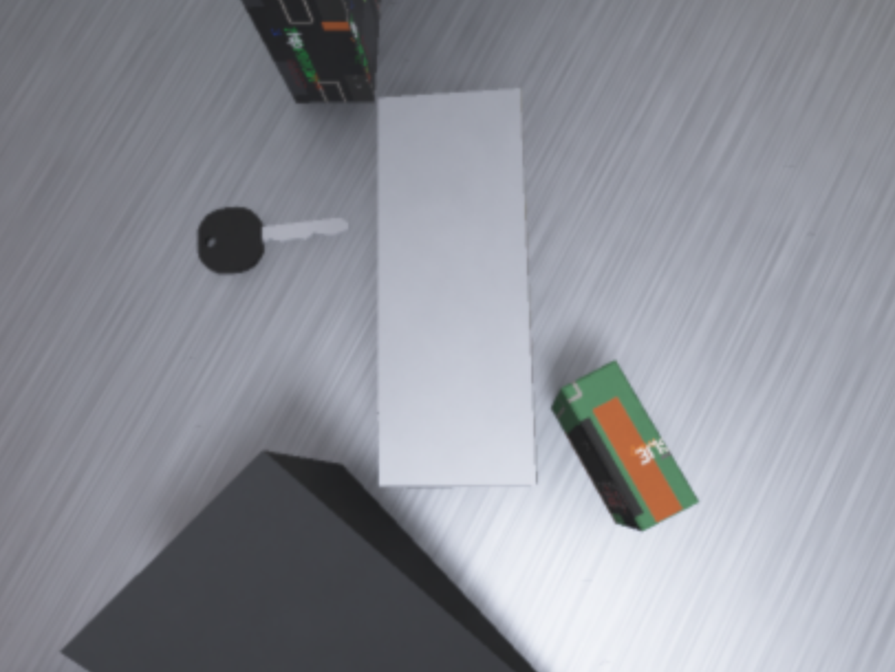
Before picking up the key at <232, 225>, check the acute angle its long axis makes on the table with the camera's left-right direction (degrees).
5

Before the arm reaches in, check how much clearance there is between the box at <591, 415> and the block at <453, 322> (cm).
0.8

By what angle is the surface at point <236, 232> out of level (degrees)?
0

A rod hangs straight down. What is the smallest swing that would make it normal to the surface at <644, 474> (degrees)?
0

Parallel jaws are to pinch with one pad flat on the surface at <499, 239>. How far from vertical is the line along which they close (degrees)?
0

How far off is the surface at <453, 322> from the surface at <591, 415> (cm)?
4.7

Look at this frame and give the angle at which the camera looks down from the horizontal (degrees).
79

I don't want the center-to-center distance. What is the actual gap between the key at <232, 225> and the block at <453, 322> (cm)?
2.2

